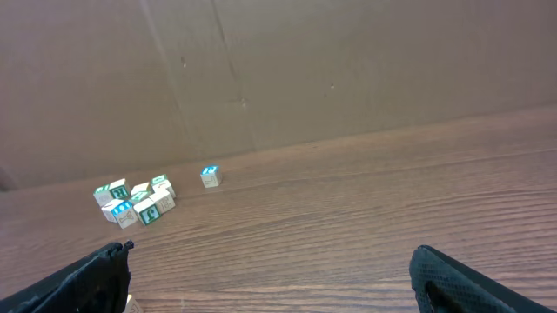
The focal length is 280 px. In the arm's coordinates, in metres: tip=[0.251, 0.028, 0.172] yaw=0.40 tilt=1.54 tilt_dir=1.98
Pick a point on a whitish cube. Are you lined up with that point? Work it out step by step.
Whitish cube: pixel (161, 196)
Spot straight below the gripper: below the picture
Offset right in the picture ~ -0.247 m
Offset up in the picture ~ 0.338 m
Picture right, in the arm's axes = (cos(yaw), sin(yaw)) = (cos(0.40), sin(0.40)) = (0.921, 0.389)
Picture up, in the arm's axes = (-sin(yaw), cos(yaw)) = (-0.389, 0.921)
Move = offset right * picture right + offset up * picture up = -0.247 * (0.921, 0.389) + 0.338 * (-0.389, 0.921) = (-0.359, 0.215) m
Goal = tip + move = (0.251, 0.028) + (-0.359, 0.215) = (-0.108, 0.243) m
Length of the move = sqrt((-0.359)**2 + 0.215**2) = 0.418 m
Lined up (within 0.02 m)? 0.418 >= 0.02, so no
